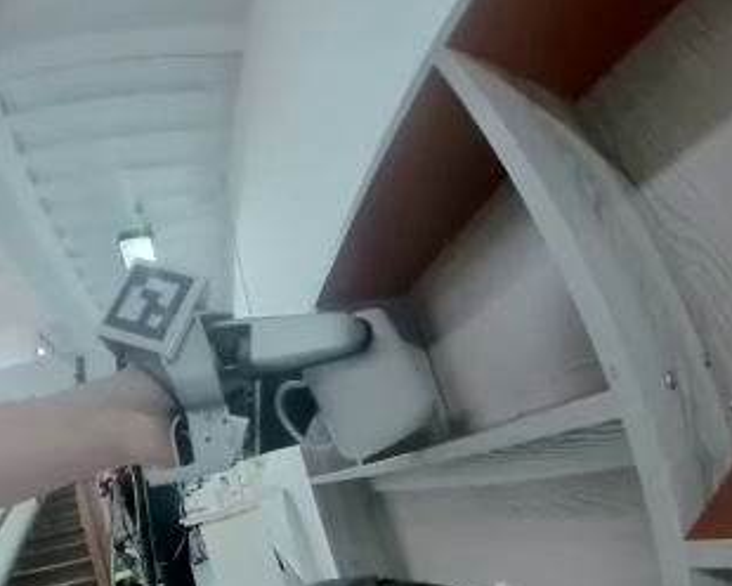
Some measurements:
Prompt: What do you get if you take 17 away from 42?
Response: Taking 17 away from 42 leaves 25.

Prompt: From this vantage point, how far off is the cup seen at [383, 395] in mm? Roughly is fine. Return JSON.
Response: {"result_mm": 236}

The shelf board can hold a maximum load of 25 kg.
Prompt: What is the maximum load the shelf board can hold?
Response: The shelf board can hold a maximum of 25 kg.

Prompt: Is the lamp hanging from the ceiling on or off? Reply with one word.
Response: On

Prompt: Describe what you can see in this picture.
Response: A person's arm reaches in from the left beside a grey gripper with a black-and-white square marker, which is at a white mug on a wooden shelf, with a white ceiling and a lit lamp in the background.

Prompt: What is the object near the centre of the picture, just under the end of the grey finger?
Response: It is a white mug with a handle.

